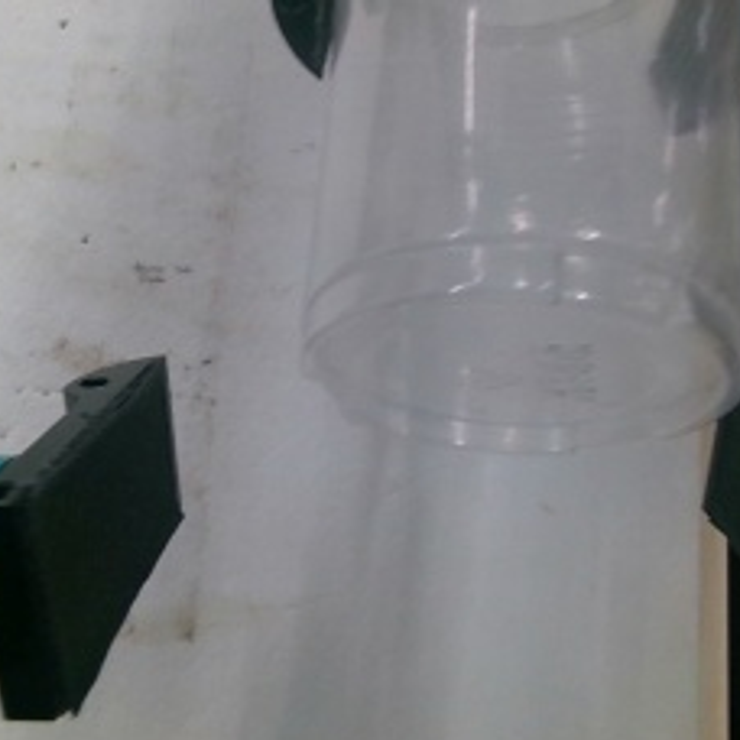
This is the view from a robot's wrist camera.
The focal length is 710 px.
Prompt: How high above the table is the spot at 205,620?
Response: 0.000 metres

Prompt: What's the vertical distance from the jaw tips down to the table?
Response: 0.086 metres

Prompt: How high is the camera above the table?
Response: 0.198 metres

